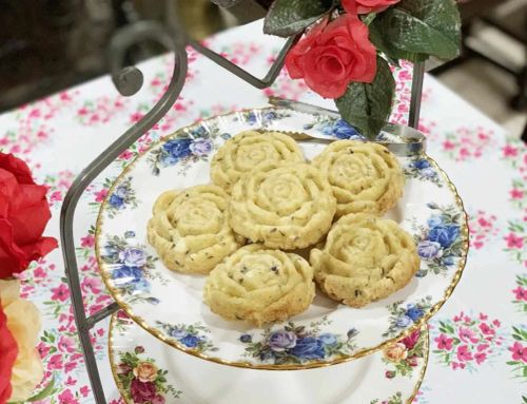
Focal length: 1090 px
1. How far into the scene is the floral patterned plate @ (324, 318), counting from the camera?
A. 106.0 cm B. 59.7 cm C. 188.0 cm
B
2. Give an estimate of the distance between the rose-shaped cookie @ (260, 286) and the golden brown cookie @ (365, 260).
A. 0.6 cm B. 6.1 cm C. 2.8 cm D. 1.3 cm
B
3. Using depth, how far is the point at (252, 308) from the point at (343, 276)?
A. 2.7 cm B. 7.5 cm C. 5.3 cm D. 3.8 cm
C
